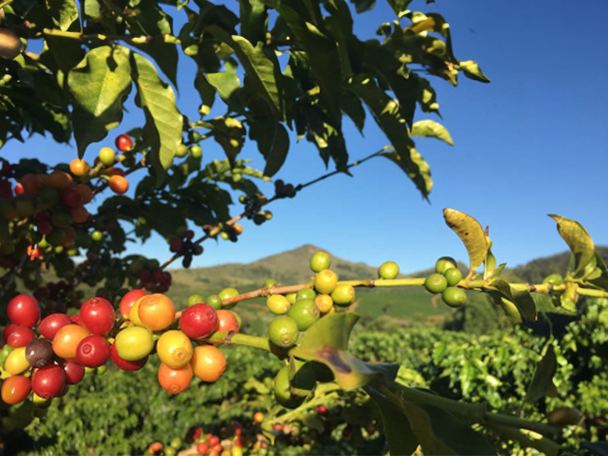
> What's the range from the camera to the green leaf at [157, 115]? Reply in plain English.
Looking through the camera, the green leaf at [157, 115] is about 351 millimeters away.
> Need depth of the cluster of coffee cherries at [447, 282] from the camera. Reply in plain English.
The cluster of coffee cherries at [447, 282] has a depth from the camera of 271 millimeters.
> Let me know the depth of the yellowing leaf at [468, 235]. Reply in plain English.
Along the camera's viewing axis, the yellowing leaf at [468, 235] is 257 millimeters out.
